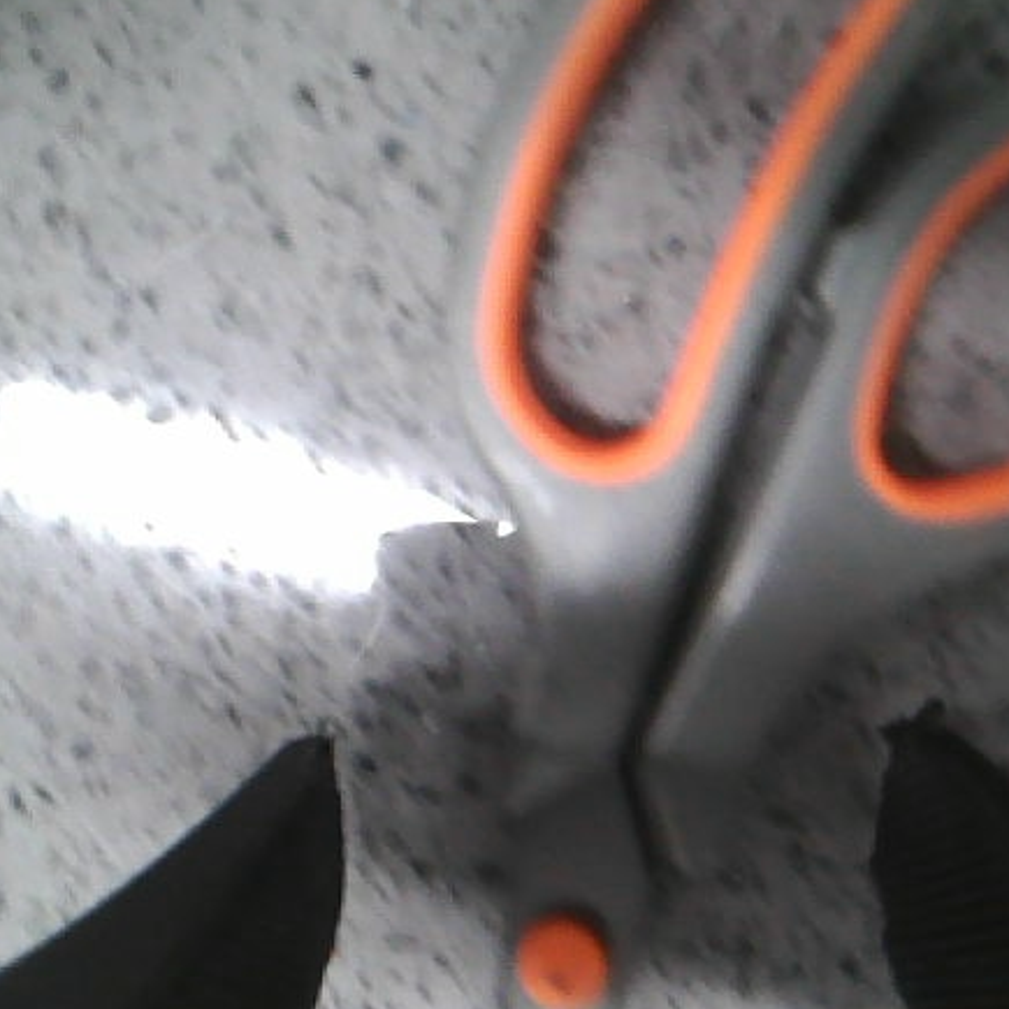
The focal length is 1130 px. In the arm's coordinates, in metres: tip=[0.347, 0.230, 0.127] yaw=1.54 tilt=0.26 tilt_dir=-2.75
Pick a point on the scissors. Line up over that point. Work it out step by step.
Scissors: pixel (676, 652)
Spot straight below the gripper: (636, 779)
Error right in the picture ≈ 0.005 m
Error up in the picture ≈ 0.014 m
Picture right, in the arm's axes = (cos(yaw), sin(yaw)) = (cos(1.54), sin(1.54)) = (0.031, 1.000)
Picture up, in the arm's axes = (-sin(yaw), cos(yaw)) = (-1.000, 0.031)
Move = error right × picture right + error up × picture up = 0.005 × (0.031, 1.000) + 0.014 × (-1.000, 0.031) = (-0.014, 0.005) m
New position = tip + move = (0.347, 0.230) + (-0.014, 0.005) = (0.333, 0.235) m
Length of the move = √((-0.014)² + 0.005²) = 0.015 m
Already lined up (within 0.02 m)? 0.015 < 0.02, so yes
